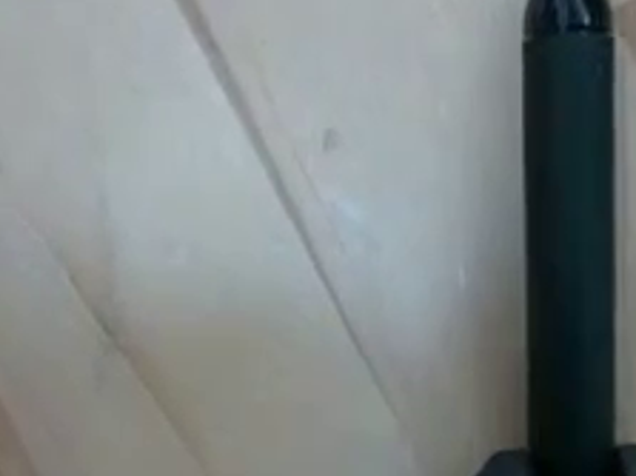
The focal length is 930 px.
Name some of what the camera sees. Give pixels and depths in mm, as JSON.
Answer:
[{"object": "black pen", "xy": [563, 238], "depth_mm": 96}]

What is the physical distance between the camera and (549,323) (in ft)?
0.319

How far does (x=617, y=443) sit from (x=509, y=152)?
0.036 m

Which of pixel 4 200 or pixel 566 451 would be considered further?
pixel 4 200

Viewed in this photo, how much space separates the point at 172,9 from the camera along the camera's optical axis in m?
0.114

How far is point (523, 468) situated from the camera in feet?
0.316

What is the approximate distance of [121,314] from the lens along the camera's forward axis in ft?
0.384

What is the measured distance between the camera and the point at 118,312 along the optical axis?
11.7 centimetres

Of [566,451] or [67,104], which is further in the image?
[67,104]

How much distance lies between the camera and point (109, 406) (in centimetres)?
11.8

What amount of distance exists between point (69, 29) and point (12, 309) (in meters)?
0.034

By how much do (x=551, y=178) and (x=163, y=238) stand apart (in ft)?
0.154

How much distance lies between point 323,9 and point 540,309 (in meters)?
0.042

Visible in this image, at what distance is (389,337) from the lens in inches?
4.28

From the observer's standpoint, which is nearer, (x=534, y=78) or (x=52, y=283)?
(x=534, y=78)

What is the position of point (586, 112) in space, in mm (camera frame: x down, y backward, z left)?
(-13, -95, -28)

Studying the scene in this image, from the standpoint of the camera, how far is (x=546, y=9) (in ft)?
0.314

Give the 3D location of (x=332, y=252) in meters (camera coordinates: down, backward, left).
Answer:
(0.002, -0.110, -0.002)
